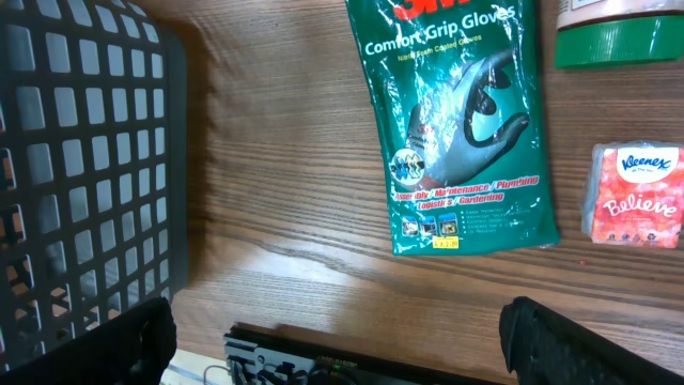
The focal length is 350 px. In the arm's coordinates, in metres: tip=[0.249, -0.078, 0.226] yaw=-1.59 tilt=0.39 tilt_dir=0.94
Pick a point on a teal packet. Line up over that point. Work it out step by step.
Teal packet: at (447, 49)
Where the gripper would land: (422, 176)
Gap right in the image ≈ 0.013 m
Gap up in the image ≈ 0.101 m
Image right, in the arm's axes = (cos(yaw), sin(yaw)) = (cos(-1.59), sin(-1.59)) = (-0.019, -1.000)
Image up, in the arm's axes = (-sin(yaw), cos(yaw)) = (1.000, -0.019)
Move = gap right × image right + gap up × image up = 0.013 × (-0.019, -1.000) + 0.101 × (1.000, -0.019) = (0.101, -0.015) m
Target = tip + move = (0.249, -0.078) + (0.101, -0.015) = (0.350, -0.093) m
Distance to move = √(0.101² + (-0.015)²) = 0.102 m
Lined up to begin with (within 0.02 m)? 0.102 ≥ 0.02, so no
